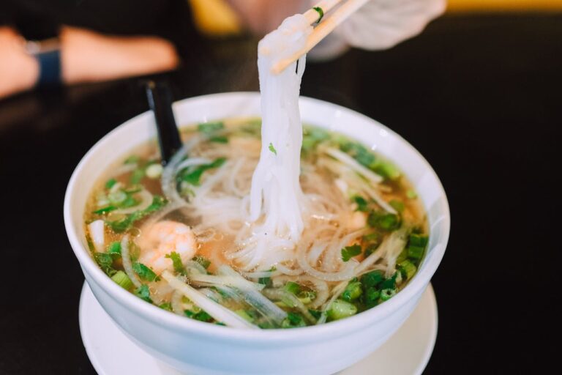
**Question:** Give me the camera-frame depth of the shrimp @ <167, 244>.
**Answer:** Approx. 43.9 centimetres.

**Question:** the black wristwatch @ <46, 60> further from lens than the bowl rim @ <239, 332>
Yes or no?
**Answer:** Yes.

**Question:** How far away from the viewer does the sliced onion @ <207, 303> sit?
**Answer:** Approx. 40.2 centimetres.

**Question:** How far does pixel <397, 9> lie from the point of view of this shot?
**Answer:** Approx. 77.7 centimetres.

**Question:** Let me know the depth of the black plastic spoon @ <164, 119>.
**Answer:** Approx. 51.0 centimetres.

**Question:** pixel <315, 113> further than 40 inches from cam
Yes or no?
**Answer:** No.

